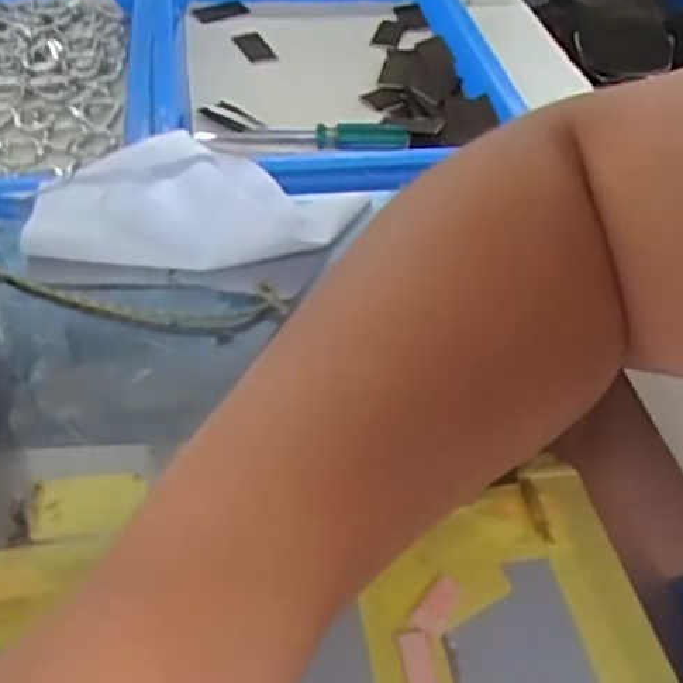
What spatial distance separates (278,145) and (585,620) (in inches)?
12.91

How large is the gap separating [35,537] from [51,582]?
18 mm

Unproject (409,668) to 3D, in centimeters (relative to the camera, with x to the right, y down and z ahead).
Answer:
(2.2, 10.5, 25.1)

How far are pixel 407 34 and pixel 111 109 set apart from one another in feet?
0.755

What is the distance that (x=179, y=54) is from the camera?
542 mm

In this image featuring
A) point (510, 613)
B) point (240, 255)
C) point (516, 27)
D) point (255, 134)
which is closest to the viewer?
point (510, 613)

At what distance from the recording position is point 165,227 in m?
0.386

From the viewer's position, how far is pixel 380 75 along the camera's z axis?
54.6cm

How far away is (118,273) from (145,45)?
9.41 inches

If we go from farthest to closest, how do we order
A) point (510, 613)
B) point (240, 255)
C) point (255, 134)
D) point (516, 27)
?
1. point (516, 27)
2. point (255, 134)
3. point (240, 255)
4. point (510, 613)

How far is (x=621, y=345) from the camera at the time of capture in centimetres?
29.0

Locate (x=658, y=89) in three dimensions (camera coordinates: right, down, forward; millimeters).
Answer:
(115, -92, 286)

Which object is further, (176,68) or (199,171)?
(176,68)

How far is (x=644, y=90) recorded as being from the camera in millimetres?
291

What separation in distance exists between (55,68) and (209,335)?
0.915ft

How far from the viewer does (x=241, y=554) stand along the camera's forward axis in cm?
17.5

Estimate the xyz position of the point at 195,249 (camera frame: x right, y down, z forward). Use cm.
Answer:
(-7.1, -4.4, 38.3)

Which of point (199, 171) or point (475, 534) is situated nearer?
point (475, 534)

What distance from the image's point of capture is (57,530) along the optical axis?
0.911 feet

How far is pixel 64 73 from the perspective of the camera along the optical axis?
20.52 inches

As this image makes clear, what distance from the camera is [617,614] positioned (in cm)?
26.7

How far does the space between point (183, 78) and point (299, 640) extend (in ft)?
1.395
